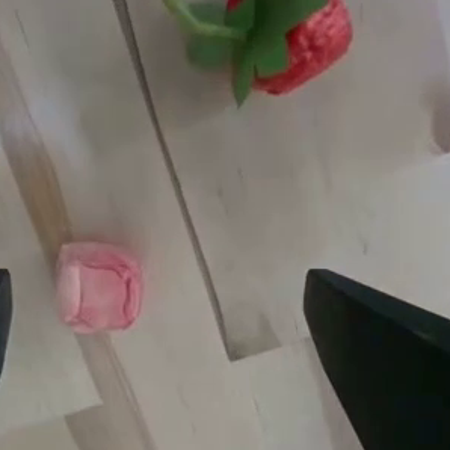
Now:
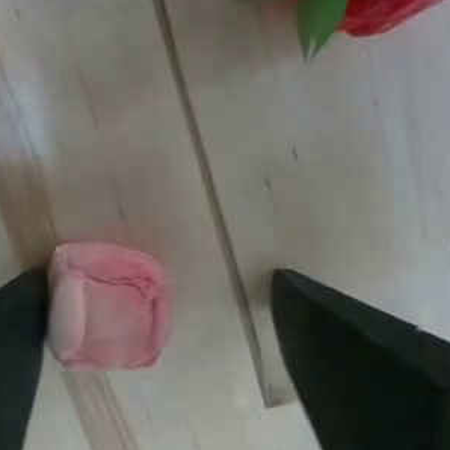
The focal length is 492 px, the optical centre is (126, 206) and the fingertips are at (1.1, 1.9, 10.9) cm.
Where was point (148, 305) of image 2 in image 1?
[123, 284]
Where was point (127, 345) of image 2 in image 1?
[109, 312]
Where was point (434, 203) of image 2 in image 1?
[340, 206]
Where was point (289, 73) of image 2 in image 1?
[232, 118]
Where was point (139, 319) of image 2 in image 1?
[118, 293]
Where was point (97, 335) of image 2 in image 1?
[88, 305]
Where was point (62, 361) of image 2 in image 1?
[67, 323]
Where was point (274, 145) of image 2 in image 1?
[225, 168]
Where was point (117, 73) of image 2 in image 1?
[111, 121]
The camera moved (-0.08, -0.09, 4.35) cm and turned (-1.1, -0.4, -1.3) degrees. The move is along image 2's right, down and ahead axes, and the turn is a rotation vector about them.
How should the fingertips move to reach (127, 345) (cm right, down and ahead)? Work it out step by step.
Same point in image 1: (109, 312)
Lens distortion: small
Without the rotation = (109, 312) rotated by (1.1, 0.4, 1.3) degrees = (110, 302)
Disparity in y = 302 - 345 = -43 px
Pixels from centre = 302 - 206 = 96 px
Depth = (focal length * move down - pixels from centre * move ahead) / disparity = (492 * (-0.09) - 96 * 4.35) / (-43) = (-44.28 - 417.6) / (-43) = -461.88 / (-43) = 10.7 cm
Right of the camera = (x - centre x) * depth / focal length = (127 - 126) * 10.7 / 492 = 0.0 cm
Down from the camera = (y - centre y) * depth / focal length = (345 - 206) * 10.7 / 492 = 3.0 cm
From the fingertips = (right, down, depth) - fingertips = (0.0, 3.0, 10.7) - (1.1, 1.9, 10.9) = (-1.1, 1.1, -0.2) cm
Would the fingertips close on that exact spot? maybe
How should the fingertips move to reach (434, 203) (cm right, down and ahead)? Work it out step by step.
Same point in image 1: (340, 206)
Lens distortion: small
Without the rotation = (340, 206) rotated by (1.1, 0.4, 1.3) degrees = (344, 201)
Disparity in x = 344 - 434 = -90 px
Pixels from centre = 344 - 126 = 218 px
Depth = (focal length * move right - pixels from centre * move ahead) / disparity = (492 * (-0.08) - 218 * 4.35) / (-90) = (-39.36 - 948.3) / (-90) = -987.66 / (-90) = 11.0 cm
Right of the camera = (x - centre x) * depth / focal length = (434 - 126) * 11.0 / 492 = 6.9 cm
Down from the camera = (y - centre y) * depth / focal length = (203 - 206) * 11.0 / 492 = -0.1 cm
From the fingertips = (right, down, depth) - fingertips = (6.9, -0.1, 11.0) - (1.1, 1.9, 10.9) = (5.8, -2.0, 0.1) cm
Would the fingertips close on that exact spot? no
